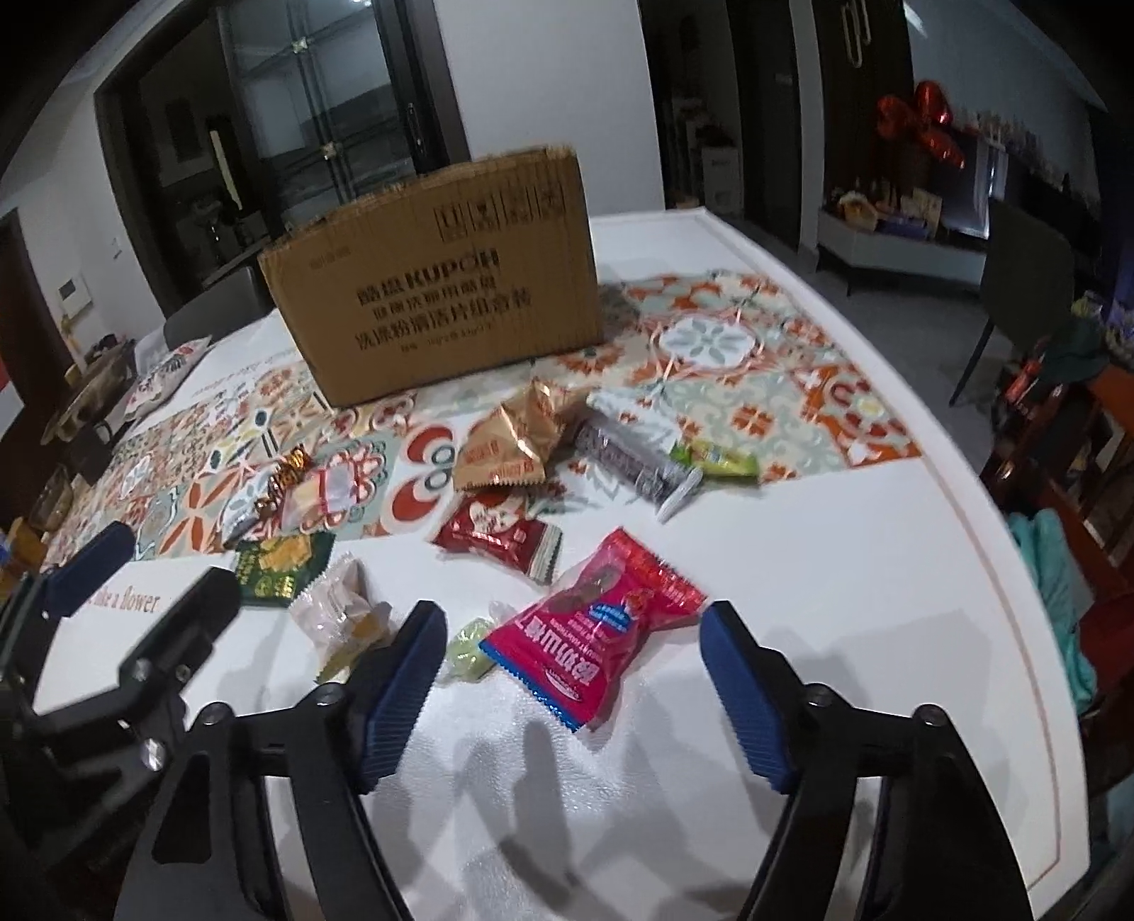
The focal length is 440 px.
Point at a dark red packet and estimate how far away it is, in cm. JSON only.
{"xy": [497, 532], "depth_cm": 20.1}
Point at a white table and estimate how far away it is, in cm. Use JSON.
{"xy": [816, 567], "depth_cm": 18.2}
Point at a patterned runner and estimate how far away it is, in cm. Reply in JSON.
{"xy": [745, 355], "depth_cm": 29.9}
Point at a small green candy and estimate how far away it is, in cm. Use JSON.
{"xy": [472, 649], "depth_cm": 17.3}
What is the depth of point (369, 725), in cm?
6.6
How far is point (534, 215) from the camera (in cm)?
24.2
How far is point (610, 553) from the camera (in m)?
0.189
